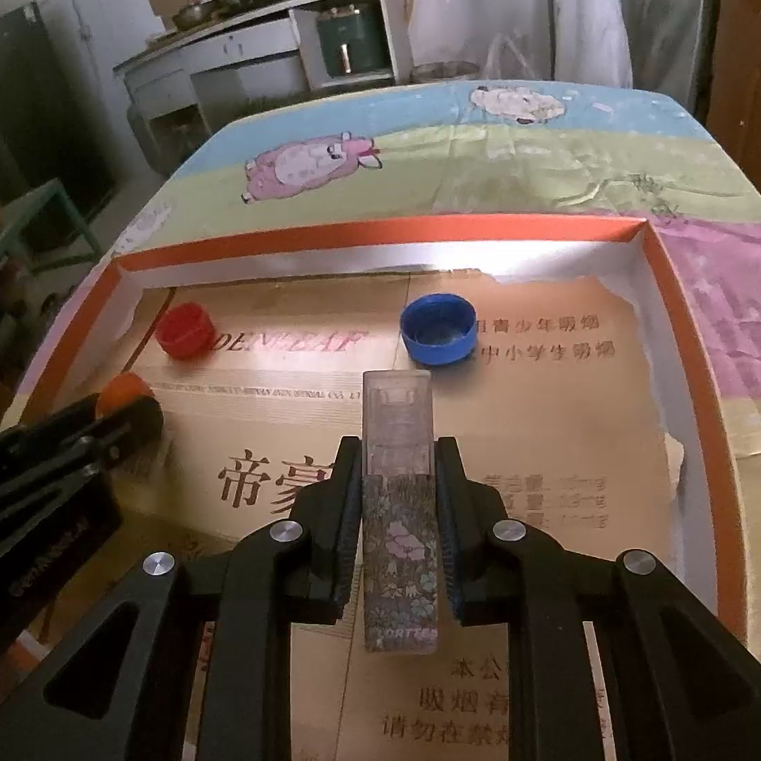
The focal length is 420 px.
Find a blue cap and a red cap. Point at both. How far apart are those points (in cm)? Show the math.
Blue cap: at (437, 323), depth ~ 16.6 cm
Red cap: at (186, 332), depth ~ 19.1 cm
Offset in the image plane ~ 12.1 cm
Depth offset = 19.1 - 16.6 = 2.5 cm
Total distance = sqrt(offset in the image plane**2 + depth offset**2) = sqrt(12.1**2 + 2.5**2) = 12.4 cm
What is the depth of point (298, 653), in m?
0.106
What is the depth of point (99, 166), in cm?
201.3
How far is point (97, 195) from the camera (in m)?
2.040
